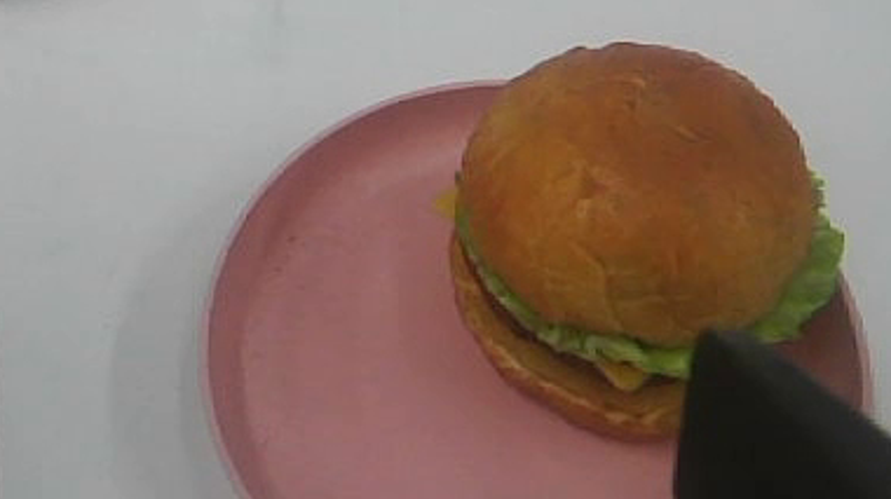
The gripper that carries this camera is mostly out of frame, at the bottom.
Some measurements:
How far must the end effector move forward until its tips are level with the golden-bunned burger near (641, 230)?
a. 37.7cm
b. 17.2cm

b

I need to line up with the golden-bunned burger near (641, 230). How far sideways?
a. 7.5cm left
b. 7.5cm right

b

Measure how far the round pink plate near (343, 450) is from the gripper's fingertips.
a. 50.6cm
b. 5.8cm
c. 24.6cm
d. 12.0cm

c

